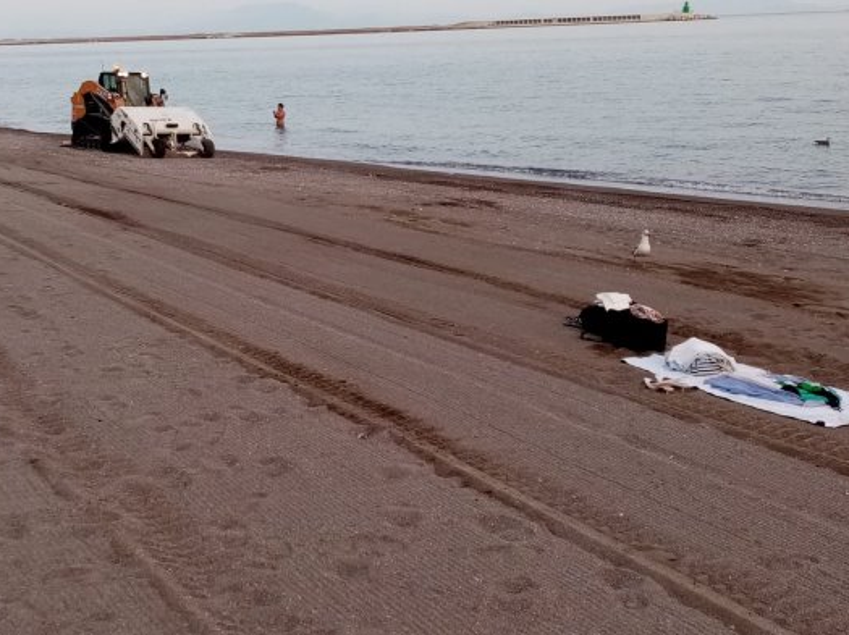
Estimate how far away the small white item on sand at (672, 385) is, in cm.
695.7
